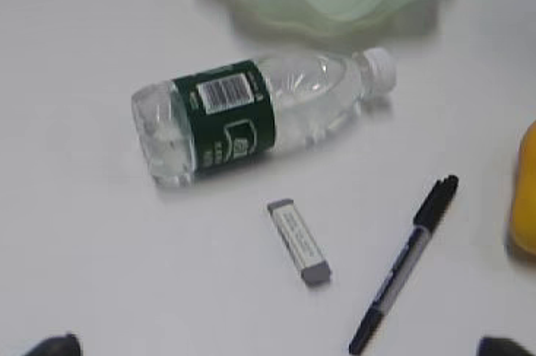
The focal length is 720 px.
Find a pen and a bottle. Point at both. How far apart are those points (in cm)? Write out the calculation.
Pen: at (438, 199), depth ≈ 44.6 cm
Bottle: at (276, 104), depth ≈ 44.6 cm
Gap in the image plane ≈ 11.7 cm
Depth gap = 44.6 - 44.6 = 0.0 cm
Straight-line distance = √(gap in the image plane² + depth gap²) = √(11.7² + 0.0²) = 11.7 cm
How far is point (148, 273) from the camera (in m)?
0.420
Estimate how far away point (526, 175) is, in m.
0.426
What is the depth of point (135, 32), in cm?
55.5
